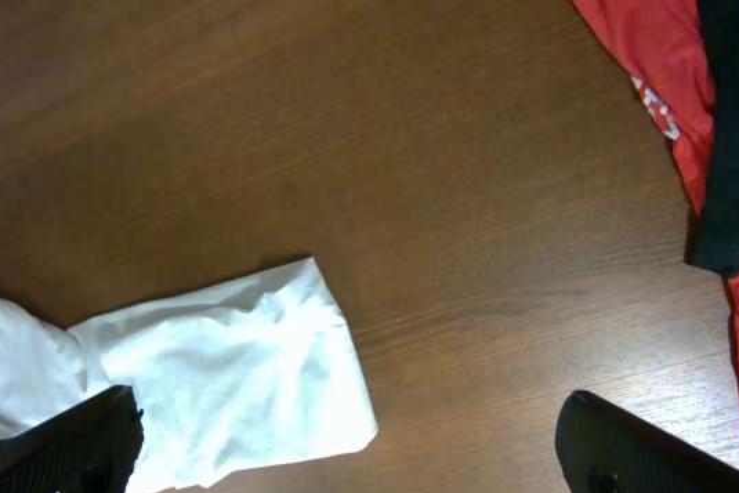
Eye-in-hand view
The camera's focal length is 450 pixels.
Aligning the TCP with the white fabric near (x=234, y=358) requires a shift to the left.
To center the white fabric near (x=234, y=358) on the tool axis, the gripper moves 10.6 centimeters left and 19.2 centimeters down.
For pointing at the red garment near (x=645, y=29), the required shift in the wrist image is up.
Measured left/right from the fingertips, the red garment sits 21.0 centimeters right.
